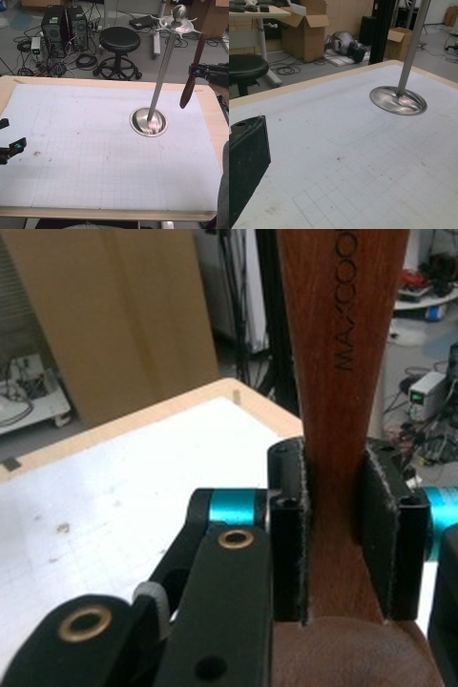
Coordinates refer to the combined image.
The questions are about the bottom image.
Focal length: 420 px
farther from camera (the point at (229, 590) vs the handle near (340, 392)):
handle near (340, 392)
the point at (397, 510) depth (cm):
7.0
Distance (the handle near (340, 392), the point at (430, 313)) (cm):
305.9
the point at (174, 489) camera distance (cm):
60.8
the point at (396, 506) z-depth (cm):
7.0
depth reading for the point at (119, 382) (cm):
210.7
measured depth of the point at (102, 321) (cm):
194.0
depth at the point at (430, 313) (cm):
264.7
